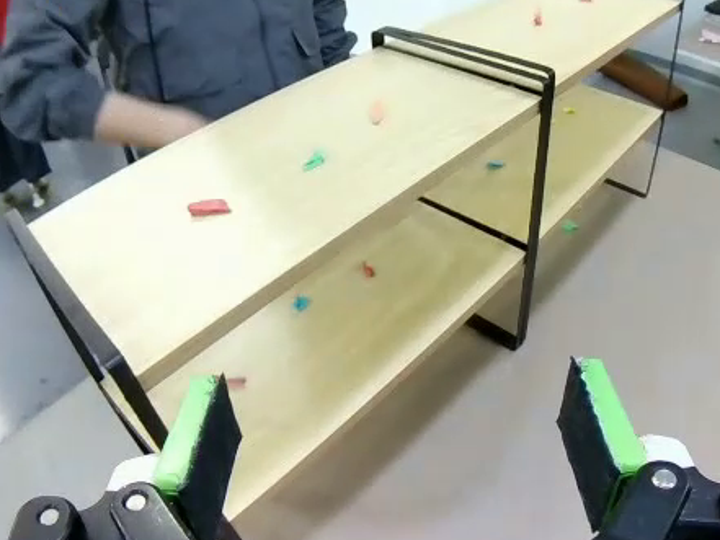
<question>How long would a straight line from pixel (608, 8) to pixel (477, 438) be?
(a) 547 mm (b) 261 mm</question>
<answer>a</answer>
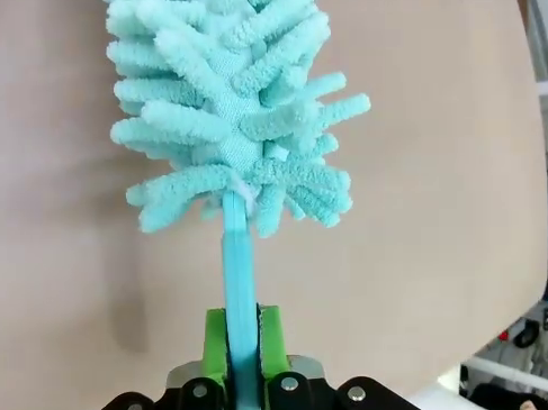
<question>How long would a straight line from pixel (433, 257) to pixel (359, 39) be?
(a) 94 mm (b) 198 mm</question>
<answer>b</answer>
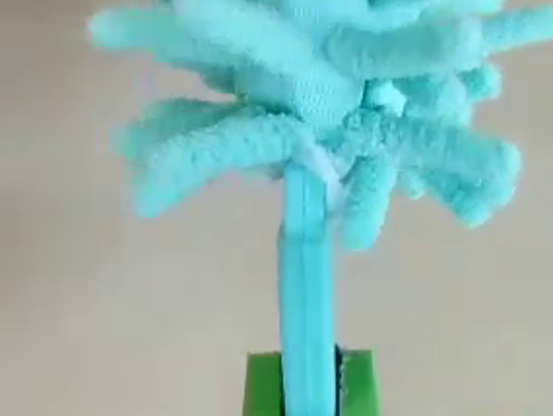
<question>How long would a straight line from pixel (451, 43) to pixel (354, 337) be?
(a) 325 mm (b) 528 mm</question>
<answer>a</answer>
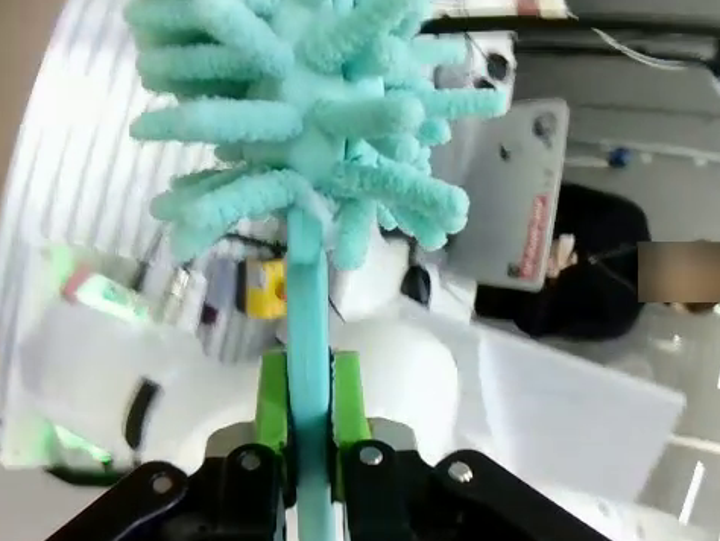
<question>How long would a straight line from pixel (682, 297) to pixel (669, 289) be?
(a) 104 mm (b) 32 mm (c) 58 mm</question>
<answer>c</answer>
